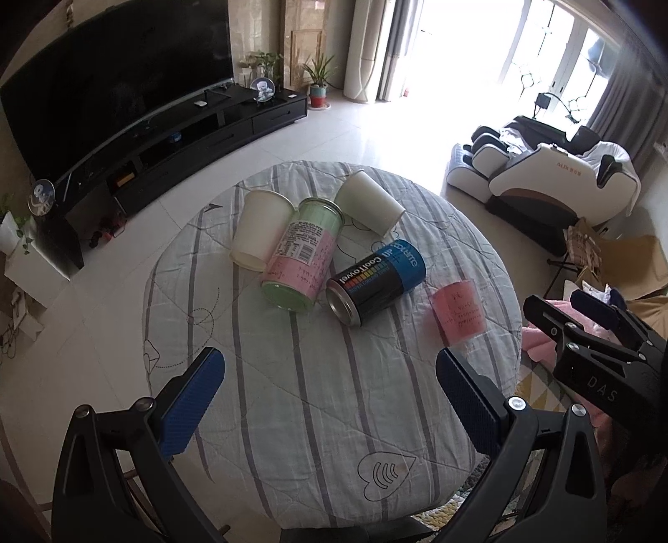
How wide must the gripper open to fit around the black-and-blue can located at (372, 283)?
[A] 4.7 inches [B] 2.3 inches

B

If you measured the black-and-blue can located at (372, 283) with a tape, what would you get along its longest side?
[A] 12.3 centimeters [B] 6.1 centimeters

A

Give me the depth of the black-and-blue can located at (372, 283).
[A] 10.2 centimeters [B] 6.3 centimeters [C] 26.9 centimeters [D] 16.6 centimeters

C

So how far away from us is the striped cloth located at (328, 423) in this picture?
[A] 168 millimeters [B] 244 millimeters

B

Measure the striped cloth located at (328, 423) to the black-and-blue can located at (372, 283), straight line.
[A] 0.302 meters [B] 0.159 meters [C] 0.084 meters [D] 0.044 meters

B

